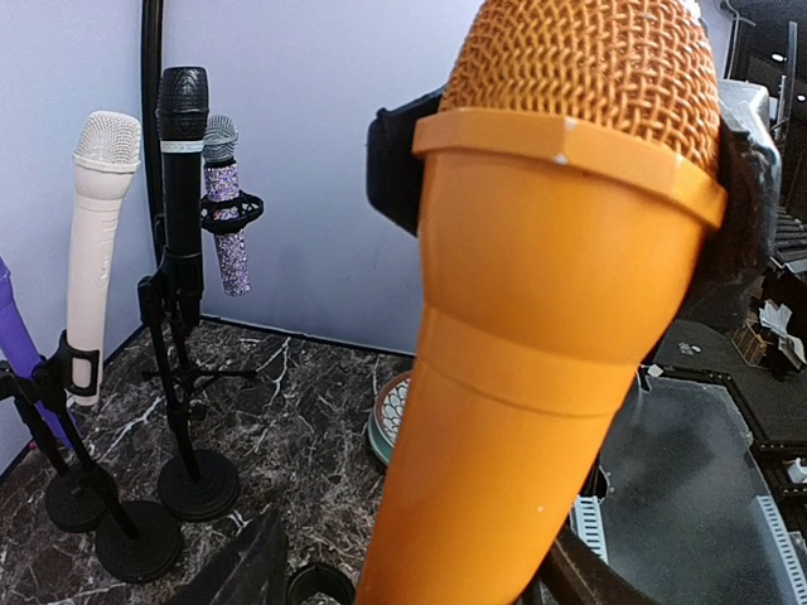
To protect a centred gripper from the cream mic at pixel <95, 252>, on which side should a bumper pad go, left or right?
Answer:
left
Would cropping away the left half of this picture keep the cream mic at pixel <95, 252> in view?
Answer:
no
If the photo were rotated 360 degrees, which side would the black mic at pixel <183, 165> end up on, right or left?
Answer:
left
